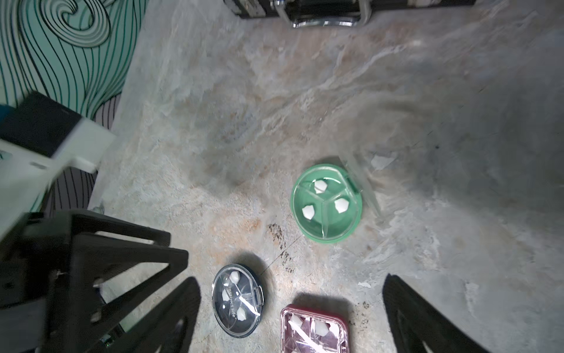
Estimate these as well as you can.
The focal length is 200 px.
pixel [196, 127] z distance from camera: 32.3 cm
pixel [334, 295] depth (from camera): 20.2 cm
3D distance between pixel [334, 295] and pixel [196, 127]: 29.5 cm
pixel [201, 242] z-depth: 29.2 cm
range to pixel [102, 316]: 13.2 cm
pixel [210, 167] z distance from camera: 29.9 cm
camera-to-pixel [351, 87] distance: 21.8 cm
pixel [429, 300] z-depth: 16.9 cm
